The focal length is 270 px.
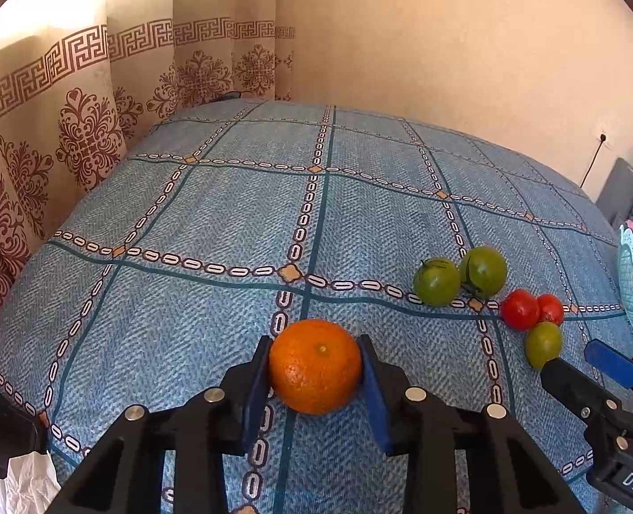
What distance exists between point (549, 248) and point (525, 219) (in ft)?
0.15

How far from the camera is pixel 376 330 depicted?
13.6 cm

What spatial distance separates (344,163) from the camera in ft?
0.84

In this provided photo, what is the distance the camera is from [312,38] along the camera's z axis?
2.603ft

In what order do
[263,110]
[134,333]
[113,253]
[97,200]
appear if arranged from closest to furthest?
[134,333], [113,253], [97,200], [263,110]

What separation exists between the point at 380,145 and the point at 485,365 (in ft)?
0.87

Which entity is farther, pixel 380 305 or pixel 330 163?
pixel 330 163

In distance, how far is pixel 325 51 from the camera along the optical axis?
829 millimetres

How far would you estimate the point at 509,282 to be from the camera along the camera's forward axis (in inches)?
7.00

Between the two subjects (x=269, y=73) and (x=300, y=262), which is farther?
(x=269, y=73)

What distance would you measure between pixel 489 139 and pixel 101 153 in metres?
1.27

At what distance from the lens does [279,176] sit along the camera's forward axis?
0.23 metres

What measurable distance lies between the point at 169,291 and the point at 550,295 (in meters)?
0.26

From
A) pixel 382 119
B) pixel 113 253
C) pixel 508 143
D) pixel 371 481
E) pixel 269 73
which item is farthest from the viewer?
pixel 508 143

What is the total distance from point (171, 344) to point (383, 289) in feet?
0.40

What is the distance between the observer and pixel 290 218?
0.19 meters

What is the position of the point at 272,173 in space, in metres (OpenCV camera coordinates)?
(-0.039, -0.075, 0.236)

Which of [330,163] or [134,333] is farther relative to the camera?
[330,163]

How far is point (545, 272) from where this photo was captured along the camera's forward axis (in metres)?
0.19

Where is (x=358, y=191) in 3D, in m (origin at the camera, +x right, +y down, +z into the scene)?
(0.036, -0.056, 0.227)

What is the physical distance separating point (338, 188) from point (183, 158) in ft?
0.54

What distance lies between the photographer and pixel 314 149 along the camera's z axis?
27.4 centimetres

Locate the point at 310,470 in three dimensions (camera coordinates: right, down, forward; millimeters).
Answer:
(-2, 88, 88)
